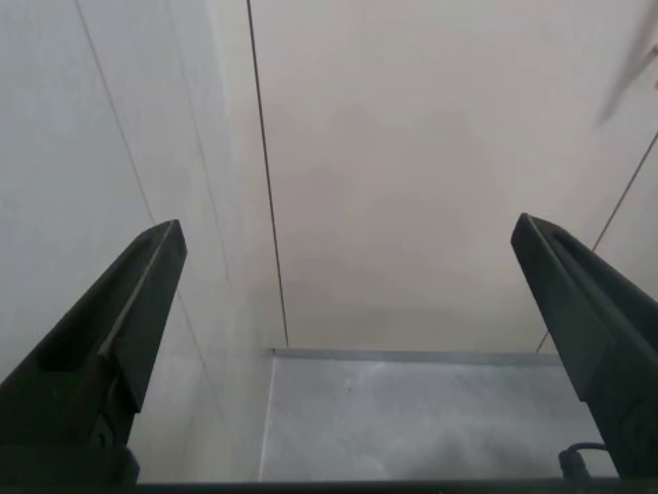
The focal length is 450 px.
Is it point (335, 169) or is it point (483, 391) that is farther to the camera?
point (483, 391)

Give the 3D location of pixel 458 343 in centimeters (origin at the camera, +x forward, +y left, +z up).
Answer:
(68.0, -19.5, -14.6)

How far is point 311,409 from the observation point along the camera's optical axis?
714 mm

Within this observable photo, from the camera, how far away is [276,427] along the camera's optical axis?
2.271ft

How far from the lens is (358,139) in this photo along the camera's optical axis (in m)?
0.49

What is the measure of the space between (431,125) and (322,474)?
505mm

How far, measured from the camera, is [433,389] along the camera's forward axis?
74.6cm

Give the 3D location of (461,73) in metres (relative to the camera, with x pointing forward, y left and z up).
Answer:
(0.459, -0.134, 0.176)

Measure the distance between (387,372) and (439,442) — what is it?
0.13m

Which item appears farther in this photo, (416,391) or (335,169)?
(416,391)

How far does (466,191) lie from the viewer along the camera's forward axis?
0.53 meters

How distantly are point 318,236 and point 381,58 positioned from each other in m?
0.21

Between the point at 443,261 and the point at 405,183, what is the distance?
130mm

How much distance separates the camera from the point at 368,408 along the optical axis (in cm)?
71.6

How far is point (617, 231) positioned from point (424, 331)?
0.28 meters

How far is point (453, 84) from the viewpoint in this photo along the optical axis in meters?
0.46

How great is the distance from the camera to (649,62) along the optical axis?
454 millimetres

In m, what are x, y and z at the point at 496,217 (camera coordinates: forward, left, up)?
(0.558, -0.207, 0.036)

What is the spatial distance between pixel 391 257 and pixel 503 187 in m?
0.16

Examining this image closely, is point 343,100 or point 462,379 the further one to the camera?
point 462,379

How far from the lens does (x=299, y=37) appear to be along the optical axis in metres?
0.43
